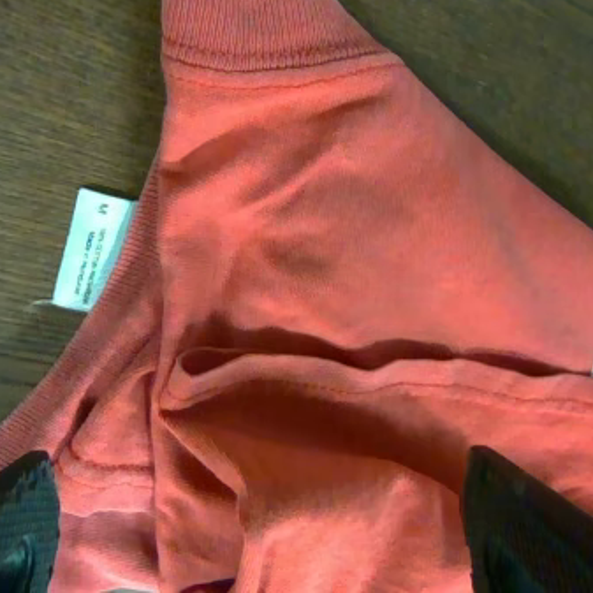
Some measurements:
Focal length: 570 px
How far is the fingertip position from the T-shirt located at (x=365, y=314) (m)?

It's 0.081 m.

